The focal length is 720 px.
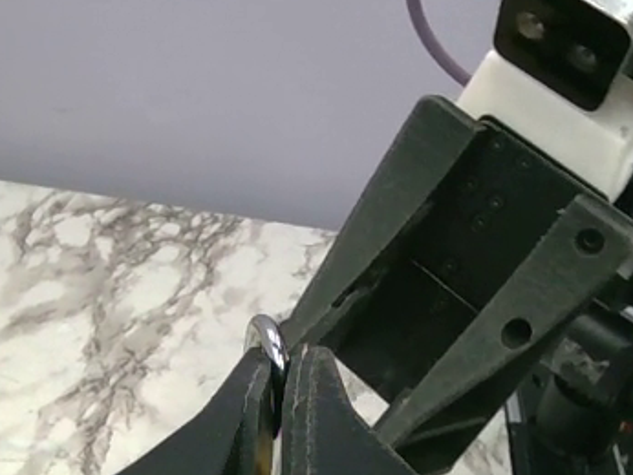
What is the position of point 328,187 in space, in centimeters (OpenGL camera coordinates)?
(1.4, 5.7, -82.8)

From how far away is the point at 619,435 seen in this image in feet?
1.85

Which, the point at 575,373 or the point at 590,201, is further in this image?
the point at 575,373

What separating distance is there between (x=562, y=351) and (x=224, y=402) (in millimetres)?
443

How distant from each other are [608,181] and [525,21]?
55mm

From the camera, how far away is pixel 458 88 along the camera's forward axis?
2.447ft

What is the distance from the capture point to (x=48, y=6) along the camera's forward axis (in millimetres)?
740

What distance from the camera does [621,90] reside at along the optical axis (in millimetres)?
214

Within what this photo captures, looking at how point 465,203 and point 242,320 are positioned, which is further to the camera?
point 242,320

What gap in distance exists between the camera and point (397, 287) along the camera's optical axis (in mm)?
245

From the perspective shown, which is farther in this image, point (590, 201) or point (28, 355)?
point (28, 355)

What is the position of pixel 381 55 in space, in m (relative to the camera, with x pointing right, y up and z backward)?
(0.066, 0.183, -0.736)

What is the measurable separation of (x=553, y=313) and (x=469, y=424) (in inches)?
2.04

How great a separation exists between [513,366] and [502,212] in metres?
0.05

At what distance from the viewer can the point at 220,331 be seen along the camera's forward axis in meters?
0.64

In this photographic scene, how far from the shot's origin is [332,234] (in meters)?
0.79

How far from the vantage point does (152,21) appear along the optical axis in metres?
0.74

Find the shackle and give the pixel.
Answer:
(262,340)
